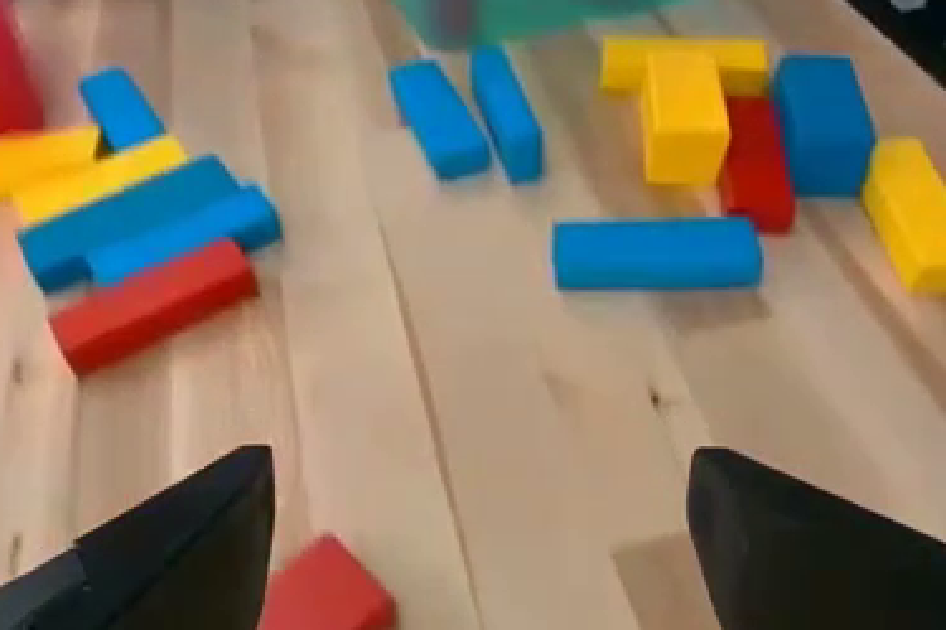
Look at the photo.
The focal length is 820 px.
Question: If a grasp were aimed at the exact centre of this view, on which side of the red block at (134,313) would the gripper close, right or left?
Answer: Right

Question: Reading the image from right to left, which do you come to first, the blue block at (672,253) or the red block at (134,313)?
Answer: The blue block

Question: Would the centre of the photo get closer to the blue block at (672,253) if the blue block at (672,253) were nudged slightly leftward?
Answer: Yes

